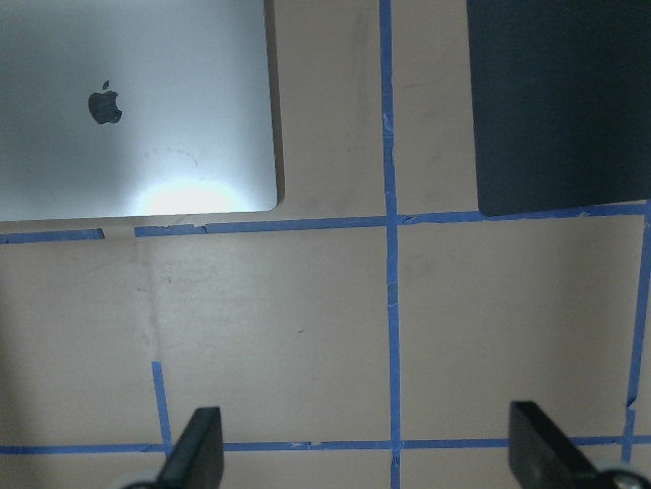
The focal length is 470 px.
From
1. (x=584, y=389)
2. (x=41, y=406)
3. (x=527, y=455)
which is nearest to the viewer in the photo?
(x=527, y=455)

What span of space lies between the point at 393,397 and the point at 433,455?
0.262ft

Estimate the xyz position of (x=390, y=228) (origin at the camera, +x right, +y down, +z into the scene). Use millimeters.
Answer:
(59, -15, 450)

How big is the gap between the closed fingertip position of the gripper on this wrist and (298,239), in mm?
306

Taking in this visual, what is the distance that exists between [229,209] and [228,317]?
0.11 m

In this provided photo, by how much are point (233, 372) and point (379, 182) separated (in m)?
0.24

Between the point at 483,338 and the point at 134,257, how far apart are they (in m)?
0.35

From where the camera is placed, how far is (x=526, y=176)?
43.2 centimetres

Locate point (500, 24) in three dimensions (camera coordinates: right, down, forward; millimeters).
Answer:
(149, -189, 406)

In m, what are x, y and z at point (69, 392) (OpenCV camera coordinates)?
(-0.277, 0.159, 0.506)

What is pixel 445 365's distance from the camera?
0.48m

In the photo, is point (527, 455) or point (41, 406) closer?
point (527, 455)

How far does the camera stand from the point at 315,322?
18.68 inches

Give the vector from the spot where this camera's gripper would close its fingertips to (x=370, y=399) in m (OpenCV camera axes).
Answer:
(0.033, 0.103, 0.330)

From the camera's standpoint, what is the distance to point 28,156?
0.44 metres

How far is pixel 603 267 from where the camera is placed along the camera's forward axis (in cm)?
44.8

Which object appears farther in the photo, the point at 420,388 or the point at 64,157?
the point at 420,388

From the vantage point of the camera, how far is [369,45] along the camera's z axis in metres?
0.42

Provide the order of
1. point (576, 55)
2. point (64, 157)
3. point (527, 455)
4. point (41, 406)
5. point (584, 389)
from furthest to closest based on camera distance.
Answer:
1. point (41, 406)
2. point (584, 389)
3. point (64, 157)
4. point (576, 55)
5. point (527, 455)

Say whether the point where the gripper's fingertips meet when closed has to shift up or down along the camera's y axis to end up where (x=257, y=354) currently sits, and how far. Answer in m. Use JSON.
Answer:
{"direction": "down", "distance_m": 0.054}

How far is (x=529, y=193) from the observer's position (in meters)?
0.43

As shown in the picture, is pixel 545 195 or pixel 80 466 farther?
pixel 80 466

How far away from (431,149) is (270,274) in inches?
7.65

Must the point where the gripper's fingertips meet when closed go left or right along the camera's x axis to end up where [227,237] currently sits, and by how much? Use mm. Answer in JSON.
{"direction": "left", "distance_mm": 109}

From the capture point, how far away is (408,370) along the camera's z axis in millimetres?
480

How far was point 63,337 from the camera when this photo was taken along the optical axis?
0.49 metres

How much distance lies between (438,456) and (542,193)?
0.953 feet
